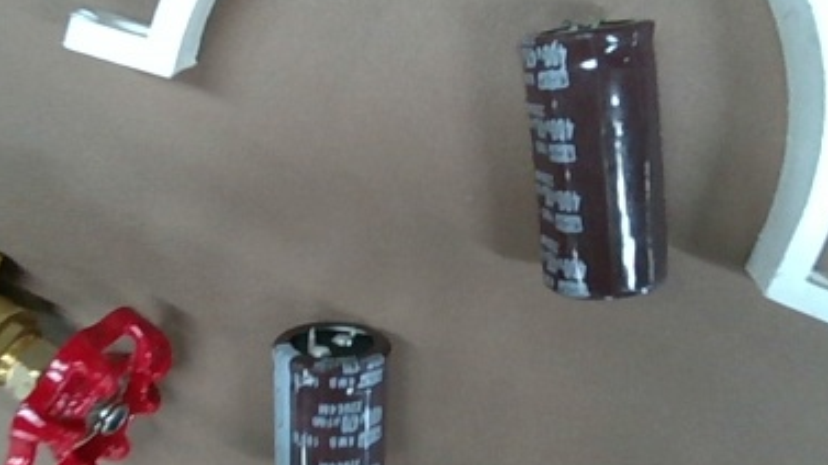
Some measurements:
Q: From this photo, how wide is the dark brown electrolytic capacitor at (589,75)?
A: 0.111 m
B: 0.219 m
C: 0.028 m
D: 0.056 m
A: C
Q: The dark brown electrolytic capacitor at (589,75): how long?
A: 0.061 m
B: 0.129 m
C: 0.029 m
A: A
